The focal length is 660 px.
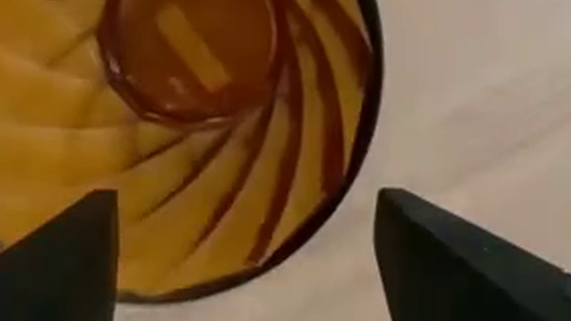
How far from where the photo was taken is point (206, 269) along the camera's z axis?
24.5cm

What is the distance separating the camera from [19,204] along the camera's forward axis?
23.8 centimetres

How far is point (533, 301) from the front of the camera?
0.074 m

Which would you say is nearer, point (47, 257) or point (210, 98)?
point (47, 257)

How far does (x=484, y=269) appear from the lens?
81mm

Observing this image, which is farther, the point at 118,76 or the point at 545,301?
the point at 118,76

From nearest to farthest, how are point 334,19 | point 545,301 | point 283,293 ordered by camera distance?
point 545,301 < point 334,19 < point 283,293

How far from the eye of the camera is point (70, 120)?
0.231 m

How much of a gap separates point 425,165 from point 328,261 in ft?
0.159

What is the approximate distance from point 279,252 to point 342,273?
0.078 ft

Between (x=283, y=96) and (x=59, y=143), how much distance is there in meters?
0.083

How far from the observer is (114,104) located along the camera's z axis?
0.230 meters

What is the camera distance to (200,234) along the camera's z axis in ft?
0.795

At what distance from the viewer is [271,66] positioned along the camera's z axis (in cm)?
22.8

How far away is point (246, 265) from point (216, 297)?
1.7 centimetres

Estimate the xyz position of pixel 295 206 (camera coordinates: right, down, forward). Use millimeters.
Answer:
(3, 16, 240)

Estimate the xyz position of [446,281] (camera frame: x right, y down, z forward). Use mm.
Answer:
(20, 15, 87)

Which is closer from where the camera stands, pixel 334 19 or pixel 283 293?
pixel 334 19

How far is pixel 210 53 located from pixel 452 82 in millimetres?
83

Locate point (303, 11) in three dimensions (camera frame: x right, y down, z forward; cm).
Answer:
(0.6, -5.1, 22.4)

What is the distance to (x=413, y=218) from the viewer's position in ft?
0.317

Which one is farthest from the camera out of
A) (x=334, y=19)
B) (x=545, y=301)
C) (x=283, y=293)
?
(x=283, y=293)

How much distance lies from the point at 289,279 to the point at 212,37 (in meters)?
0.092
